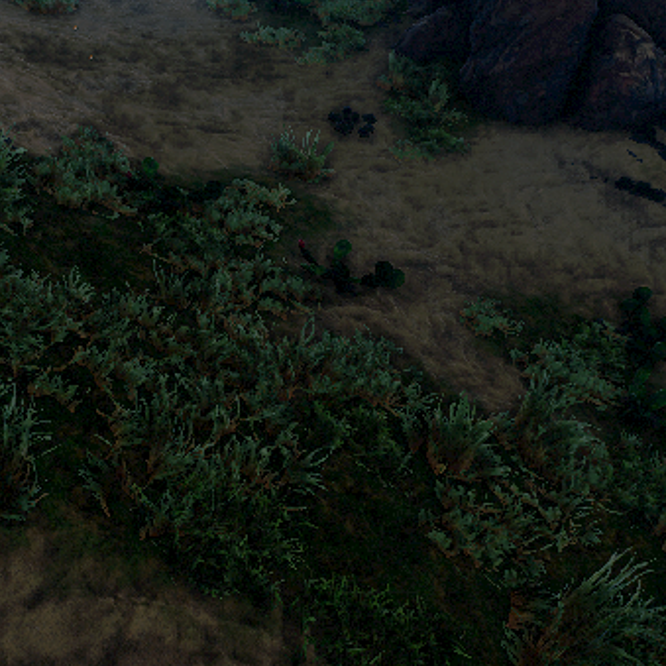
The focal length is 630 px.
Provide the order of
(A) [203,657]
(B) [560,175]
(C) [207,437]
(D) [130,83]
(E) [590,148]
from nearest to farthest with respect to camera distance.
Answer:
(A) [203,657], (C) [207,437], (D) [130,83], (B) [560,175], (E) [590,148]

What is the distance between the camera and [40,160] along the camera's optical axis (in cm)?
450

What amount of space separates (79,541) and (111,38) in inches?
319

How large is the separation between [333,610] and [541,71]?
8.04 m

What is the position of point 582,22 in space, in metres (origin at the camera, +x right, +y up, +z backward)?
(3.09, 3.86, -8.55)

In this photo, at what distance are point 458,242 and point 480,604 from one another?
4.09 m

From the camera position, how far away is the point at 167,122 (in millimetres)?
6666

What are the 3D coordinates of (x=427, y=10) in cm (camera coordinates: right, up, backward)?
(147, 517, -1084)

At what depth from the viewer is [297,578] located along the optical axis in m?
2.51

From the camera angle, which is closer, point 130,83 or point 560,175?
point 130,83

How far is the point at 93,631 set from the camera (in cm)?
188

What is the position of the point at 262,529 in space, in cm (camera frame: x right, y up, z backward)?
(-31, -84, -260)

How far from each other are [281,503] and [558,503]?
176 centimetres

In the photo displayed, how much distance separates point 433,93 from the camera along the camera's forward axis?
8.67m

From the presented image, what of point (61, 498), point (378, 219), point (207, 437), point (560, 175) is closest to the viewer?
point (61, 498)

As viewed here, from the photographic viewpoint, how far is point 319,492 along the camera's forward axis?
303cm

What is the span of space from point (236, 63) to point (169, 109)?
250cm

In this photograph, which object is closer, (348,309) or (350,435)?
(350,435)

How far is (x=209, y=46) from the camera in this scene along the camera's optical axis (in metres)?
9.38

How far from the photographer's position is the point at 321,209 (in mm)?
6113

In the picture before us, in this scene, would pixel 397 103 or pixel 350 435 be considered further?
pixel 397 103

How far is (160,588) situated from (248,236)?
333 centimetres

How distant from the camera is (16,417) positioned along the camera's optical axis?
224 cm
